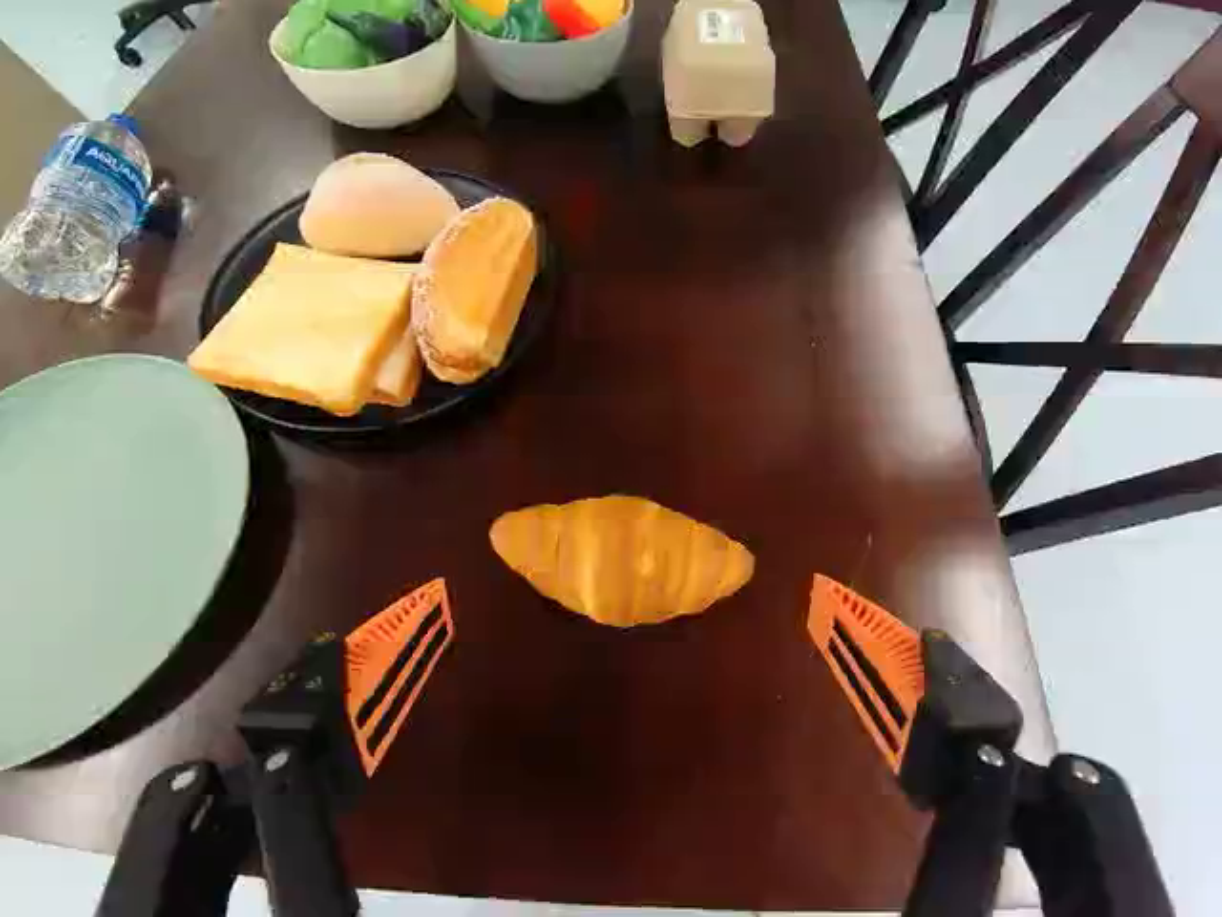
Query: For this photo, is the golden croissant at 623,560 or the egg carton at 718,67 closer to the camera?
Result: The golden croissant.
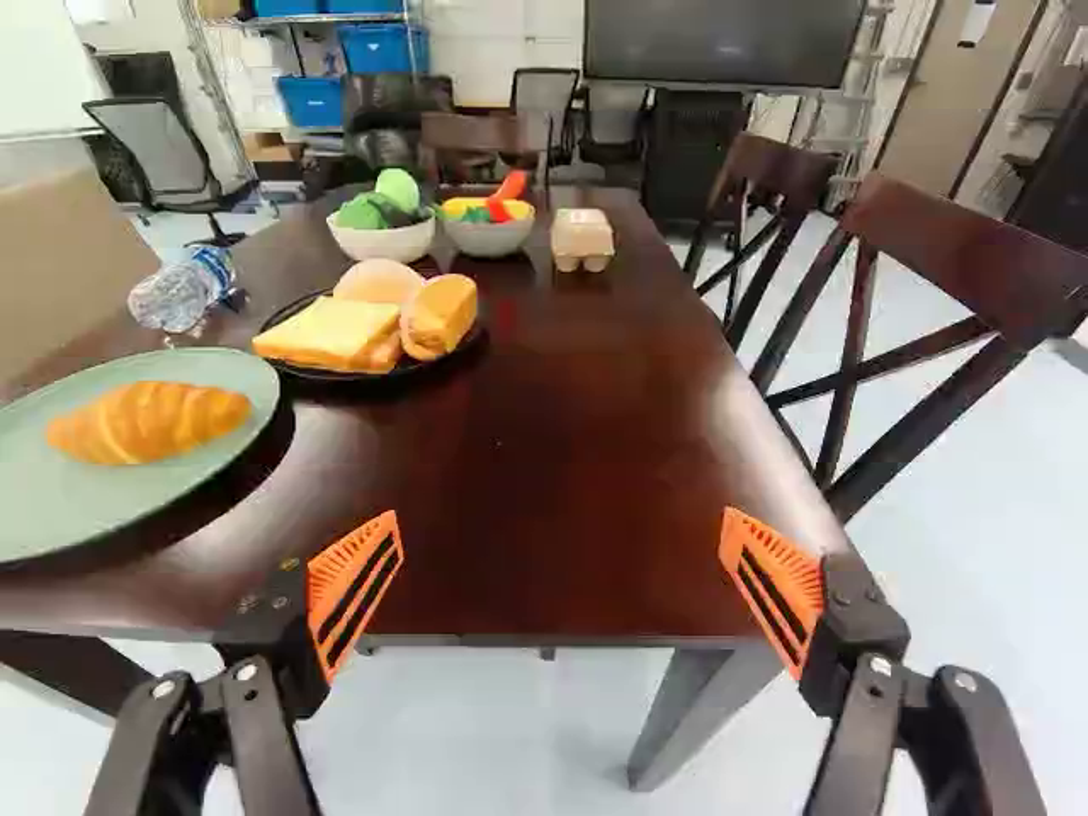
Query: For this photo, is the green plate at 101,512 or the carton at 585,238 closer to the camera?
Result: The green plate.
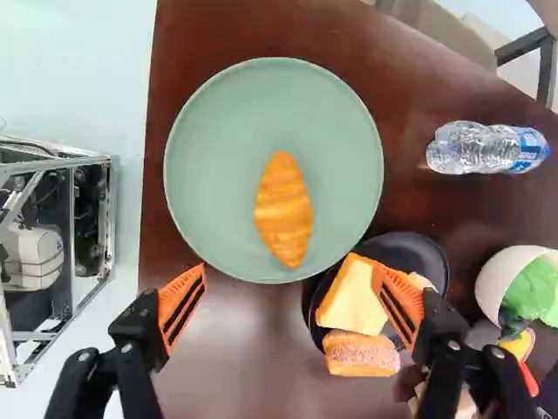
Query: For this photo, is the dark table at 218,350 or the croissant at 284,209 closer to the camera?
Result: The croissant.
